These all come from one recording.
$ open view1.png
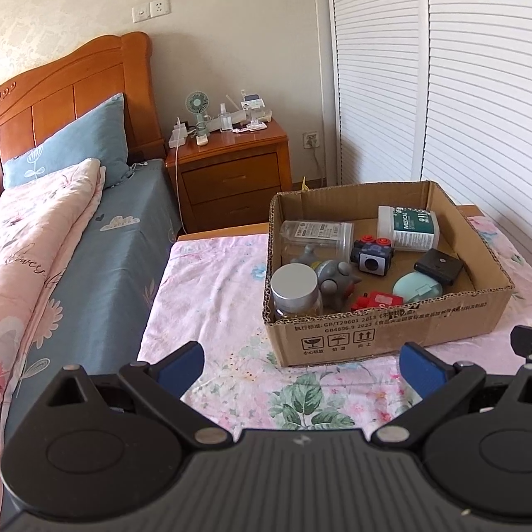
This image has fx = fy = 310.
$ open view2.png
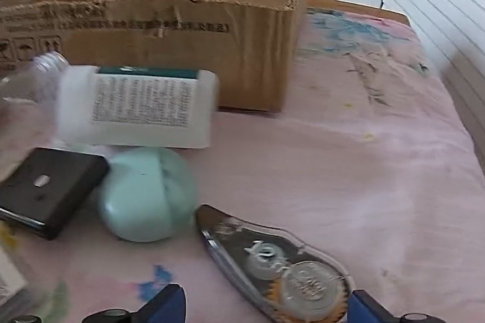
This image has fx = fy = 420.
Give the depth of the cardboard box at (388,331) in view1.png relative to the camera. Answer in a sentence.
The depth at the cardboard box at (388,331) in view1.png is 27.9 centimeters.

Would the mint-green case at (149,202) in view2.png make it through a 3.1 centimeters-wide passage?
No.

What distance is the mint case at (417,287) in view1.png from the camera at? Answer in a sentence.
Measured from the camera, the mint case at (417,287) in view1.png is 32.6 centimeters away.

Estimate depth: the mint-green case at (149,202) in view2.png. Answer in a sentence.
The mint-green case at (149,202) in view2.png appears at a camera distance of 18.8 centimeters.

